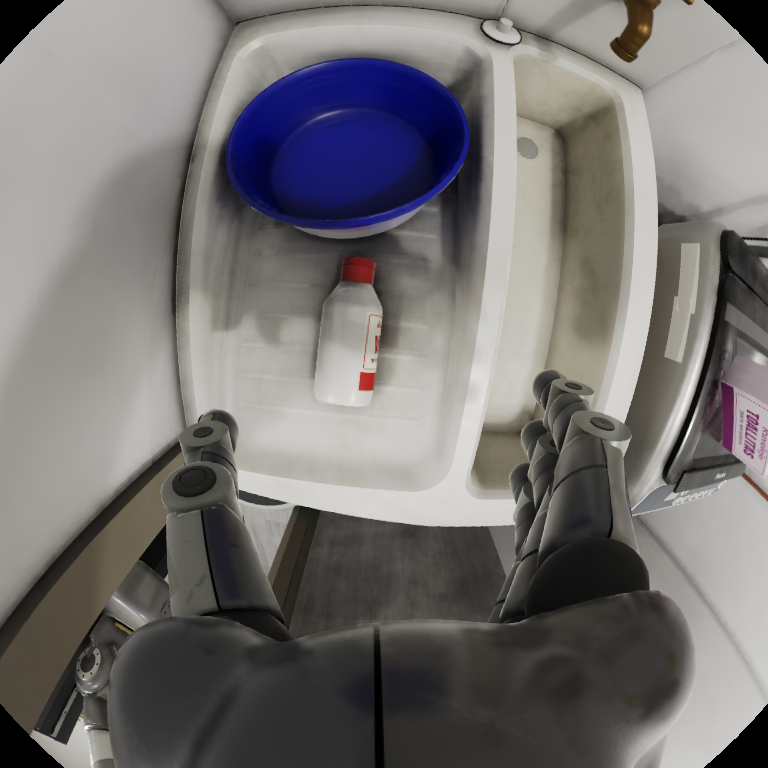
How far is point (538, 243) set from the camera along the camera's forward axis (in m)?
0.312

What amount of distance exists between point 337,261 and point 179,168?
0.597 feet

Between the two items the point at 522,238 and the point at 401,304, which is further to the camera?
the point at 522,238

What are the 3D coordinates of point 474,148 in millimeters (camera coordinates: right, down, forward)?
(81, -211, 203)

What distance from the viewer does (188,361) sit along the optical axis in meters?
0.235

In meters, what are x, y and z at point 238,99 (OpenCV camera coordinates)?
(-0.142, -0.278, 0.174)

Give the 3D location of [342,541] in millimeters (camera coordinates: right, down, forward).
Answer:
(-144, 548, 943)

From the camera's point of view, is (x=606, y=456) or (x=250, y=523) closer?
(x=606, y=456)

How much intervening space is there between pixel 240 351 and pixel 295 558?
2.913ft

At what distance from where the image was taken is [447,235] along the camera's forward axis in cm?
26.5

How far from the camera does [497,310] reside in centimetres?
21.9

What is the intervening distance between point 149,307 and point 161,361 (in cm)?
5.1

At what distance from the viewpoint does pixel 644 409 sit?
338 mm

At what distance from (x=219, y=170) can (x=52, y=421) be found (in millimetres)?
244

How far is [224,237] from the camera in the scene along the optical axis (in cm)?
24.0

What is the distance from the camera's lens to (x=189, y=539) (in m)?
0.064

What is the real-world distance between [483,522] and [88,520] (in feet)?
1.170

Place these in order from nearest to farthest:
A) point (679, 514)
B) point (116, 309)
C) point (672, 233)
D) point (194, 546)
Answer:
point (194, 546)
point (116, 309)
point (672, 233)
point (679, 514)

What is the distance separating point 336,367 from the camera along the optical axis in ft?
0.805

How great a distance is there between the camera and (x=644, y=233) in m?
0.188

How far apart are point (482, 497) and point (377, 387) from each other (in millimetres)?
152

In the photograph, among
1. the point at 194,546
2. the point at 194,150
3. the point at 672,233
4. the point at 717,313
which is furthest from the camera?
the point at 672,233

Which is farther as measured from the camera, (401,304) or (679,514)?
(679,514)
